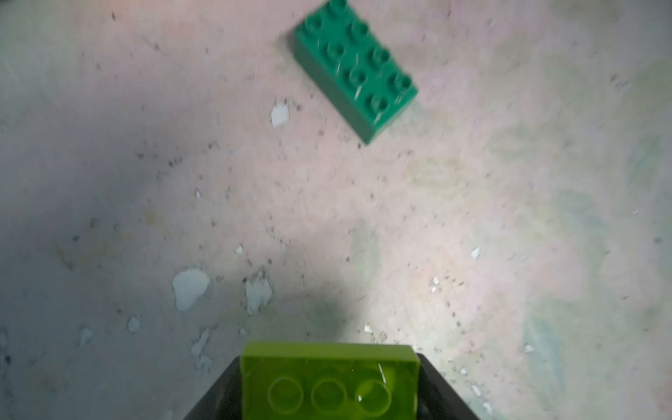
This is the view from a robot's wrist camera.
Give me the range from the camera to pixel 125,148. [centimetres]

12.5 centimetres

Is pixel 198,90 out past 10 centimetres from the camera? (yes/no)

yes

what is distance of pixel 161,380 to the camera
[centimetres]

12.2 centimetres

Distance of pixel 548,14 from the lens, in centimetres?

15.4 centimetres

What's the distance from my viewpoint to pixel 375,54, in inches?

4.6 inches

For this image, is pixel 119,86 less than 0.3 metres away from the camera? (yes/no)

yes

